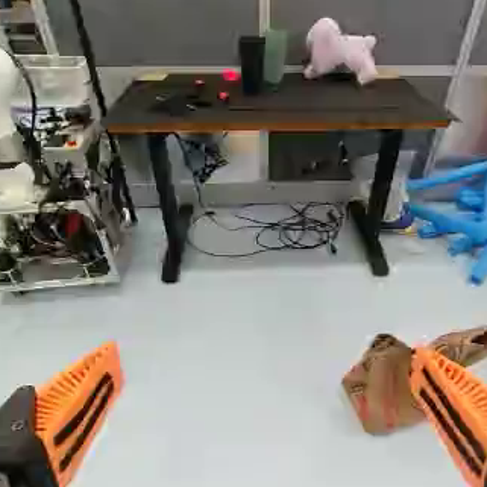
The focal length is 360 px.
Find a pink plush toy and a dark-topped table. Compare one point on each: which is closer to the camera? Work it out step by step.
Pink plush toy: pixel (342, 50), depth ≈ 132.7 cm
Dark-topped table: pixel (414, 108), depth ≈ 115.7 cm
Depths: 115.7 < 132.7
Closer to the camera: dark-topped table
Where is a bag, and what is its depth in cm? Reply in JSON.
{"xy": [381, 387], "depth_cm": 92.5}
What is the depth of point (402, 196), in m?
1.648
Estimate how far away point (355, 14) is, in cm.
134.5
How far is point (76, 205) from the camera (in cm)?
116.4
